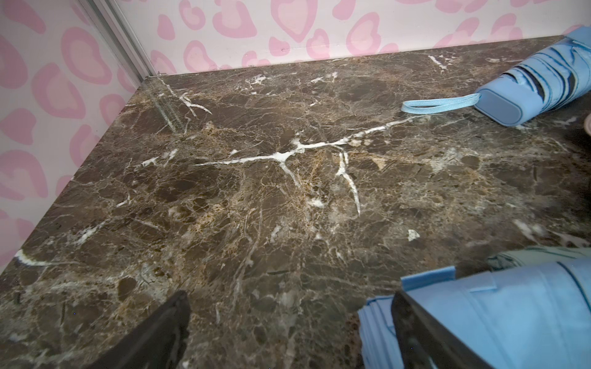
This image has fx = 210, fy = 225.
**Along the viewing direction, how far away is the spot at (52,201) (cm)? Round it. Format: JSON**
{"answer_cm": 25}

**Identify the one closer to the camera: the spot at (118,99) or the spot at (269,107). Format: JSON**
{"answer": "spot at (269,107)"}

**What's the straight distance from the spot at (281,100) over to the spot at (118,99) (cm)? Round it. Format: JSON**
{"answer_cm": 29}

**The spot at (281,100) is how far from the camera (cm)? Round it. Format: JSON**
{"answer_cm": 29}

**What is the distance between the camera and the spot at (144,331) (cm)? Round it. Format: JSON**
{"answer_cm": 7}

